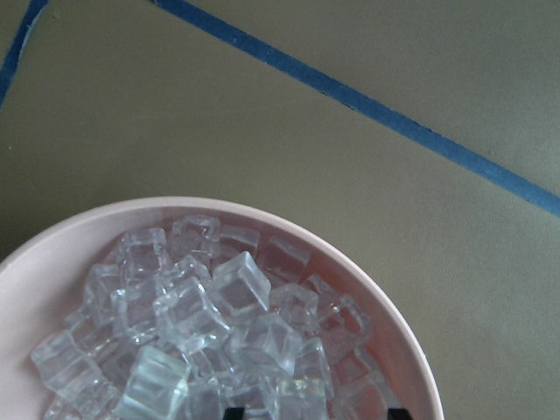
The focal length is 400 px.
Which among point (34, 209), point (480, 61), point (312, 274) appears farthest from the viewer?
point (34, 209)

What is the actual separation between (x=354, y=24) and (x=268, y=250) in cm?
13.9

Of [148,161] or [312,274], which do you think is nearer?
[312,274]

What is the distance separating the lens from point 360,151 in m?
0.239

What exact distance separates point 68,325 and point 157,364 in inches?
2.88

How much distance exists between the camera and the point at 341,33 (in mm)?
233

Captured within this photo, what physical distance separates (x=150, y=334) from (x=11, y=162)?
0.150 metres

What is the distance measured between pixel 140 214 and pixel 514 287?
217 mm

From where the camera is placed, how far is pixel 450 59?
0.760ft

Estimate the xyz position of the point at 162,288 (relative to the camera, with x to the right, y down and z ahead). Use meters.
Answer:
(-0.055, 0.037, 0.187)

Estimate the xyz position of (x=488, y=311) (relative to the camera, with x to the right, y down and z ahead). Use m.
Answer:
(0.126, 0.062, 0.245)

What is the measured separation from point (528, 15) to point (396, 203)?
12.8 cm

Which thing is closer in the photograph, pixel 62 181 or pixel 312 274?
pixel 312 274

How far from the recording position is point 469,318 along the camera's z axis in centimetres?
24.6

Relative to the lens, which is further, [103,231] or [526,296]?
[526,296]

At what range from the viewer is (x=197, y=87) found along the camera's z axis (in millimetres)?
240

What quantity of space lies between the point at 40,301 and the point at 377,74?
0.214m

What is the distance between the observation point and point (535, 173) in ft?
0.773

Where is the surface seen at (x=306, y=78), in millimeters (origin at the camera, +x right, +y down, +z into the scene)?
(15, -76, 236)

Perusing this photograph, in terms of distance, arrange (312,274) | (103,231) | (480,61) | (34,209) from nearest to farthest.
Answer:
(103,231) → (312,274) → (480,61) → (34,209)

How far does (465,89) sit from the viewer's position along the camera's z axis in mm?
233

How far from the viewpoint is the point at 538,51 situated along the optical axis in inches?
9.01

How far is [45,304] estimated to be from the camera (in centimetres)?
19.7
